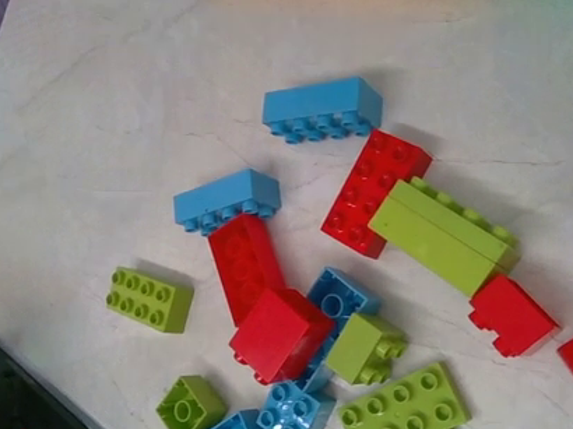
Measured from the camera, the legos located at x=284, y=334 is 26.8 cm away.
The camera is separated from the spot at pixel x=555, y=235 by 26.2 cm.
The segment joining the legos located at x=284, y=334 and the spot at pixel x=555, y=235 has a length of 13.8 cm.
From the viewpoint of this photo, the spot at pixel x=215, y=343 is 35.8 cm away.
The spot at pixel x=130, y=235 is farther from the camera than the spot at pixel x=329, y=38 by 6.4 cm.
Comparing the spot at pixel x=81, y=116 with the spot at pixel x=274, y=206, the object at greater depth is the spot at pixel x=81, y=116.
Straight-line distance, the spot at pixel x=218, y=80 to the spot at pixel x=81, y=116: 15.8 cm.
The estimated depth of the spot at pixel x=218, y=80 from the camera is 40.8 cm.
